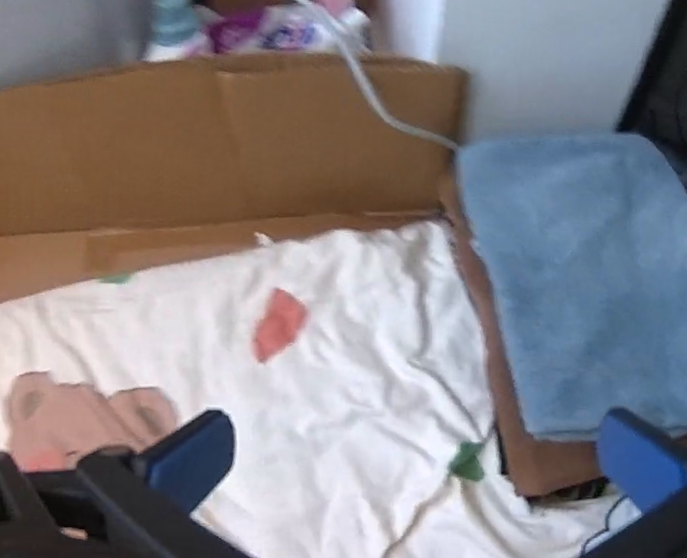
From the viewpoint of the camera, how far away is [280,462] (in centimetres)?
50.3

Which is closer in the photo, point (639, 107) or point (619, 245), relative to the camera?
point (619, 245)

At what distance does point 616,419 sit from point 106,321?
563 millimetres

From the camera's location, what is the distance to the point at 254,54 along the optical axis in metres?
0.519

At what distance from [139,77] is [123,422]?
33.9 cm

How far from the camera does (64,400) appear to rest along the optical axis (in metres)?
0.533

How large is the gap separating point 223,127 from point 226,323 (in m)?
0.203

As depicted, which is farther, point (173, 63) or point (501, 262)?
point (173, 63)

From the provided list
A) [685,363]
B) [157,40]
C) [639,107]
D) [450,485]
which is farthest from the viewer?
[639,107]

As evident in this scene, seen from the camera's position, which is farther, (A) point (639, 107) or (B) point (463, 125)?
(A) point (639, 107)

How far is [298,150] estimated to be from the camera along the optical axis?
2.002 ft

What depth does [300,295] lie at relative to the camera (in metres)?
0.596

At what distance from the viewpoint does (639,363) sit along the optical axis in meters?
0.394

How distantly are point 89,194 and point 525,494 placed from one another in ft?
1.932

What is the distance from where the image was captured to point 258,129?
58.8cm

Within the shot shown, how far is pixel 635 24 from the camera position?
0.488m

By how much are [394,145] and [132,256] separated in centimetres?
33.0

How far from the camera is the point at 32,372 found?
550mm

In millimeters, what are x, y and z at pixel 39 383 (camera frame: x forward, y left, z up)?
(542, 324, -108)

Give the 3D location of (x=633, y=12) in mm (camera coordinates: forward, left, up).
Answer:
(477, -280, 268)

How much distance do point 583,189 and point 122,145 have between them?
48.5cm

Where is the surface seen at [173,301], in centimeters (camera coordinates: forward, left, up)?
(59.6, 18.1, -2.4)

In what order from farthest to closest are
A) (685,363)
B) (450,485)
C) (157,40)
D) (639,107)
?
(639,107), (157,40), (450,485), (685,363)
